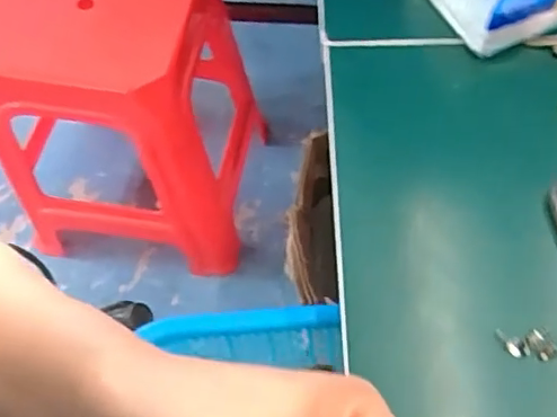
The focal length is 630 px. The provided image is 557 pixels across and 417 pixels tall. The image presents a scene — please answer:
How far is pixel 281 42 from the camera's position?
1.261m

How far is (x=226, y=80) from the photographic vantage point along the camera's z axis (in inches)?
45.34

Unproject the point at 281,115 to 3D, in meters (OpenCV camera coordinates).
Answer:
(0.010, -0.199, 1.349)

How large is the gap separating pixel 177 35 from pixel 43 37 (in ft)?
0.548

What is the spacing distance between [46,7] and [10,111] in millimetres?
143

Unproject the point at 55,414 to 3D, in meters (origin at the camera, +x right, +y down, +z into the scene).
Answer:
(-0.082, 0.077, 0.248)

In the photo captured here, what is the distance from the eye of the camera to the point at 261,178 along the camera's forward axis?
121.5 cm

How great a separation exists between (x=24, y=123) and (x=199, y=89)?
1.427 feet

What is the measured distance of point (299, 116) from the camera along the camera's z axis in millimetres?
1333

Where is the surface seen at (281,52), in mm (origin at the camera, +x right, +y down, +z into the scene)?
(9, -315, 1276)

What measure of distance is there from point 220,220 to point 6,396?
763 millimetres

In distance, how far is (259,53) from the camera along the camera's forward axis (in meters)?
1.301

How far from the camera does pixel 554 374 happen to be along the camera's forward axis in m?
0.305

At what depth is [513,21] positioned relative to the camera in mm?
384

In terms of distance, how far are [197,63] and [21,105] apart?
0.376 metres

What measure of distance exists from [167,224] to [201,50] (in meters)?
0.321

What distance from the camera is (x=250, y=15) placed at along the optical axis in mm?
1133

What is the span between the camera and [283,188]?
3.974 feet
